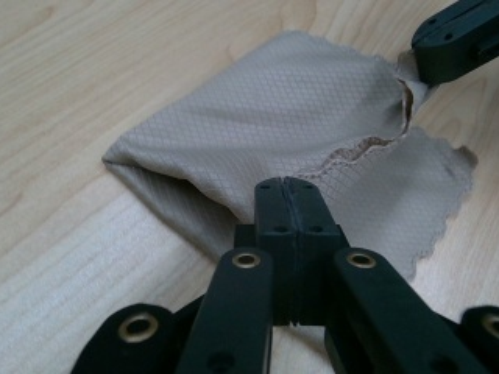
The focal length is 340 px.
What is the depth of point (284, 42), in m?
0.194
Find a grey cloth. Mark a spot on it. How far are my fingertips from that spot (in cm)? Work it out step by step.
Where the fingertips would meet: pixel (278, 209), depth ≈ 11.4 cm
Grey cloth: pixel (301, 114), depth ≈ 17.0 cm
Forward = object depth - fingertip depth = 17.0 - 11.4 = 5.6 cm
Right of the fingertips ≈ 1.7 cm
Down from the fingertips ≈ -4.4 cm
Distance = sqrt(forward^2 + right^2 + down^2) = sqrt(5.6^2 + 1.7^2 + (-4.4)^2) = 7.3 cm
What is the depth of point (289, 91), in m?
0.174
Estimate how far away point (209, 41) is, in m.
0.202
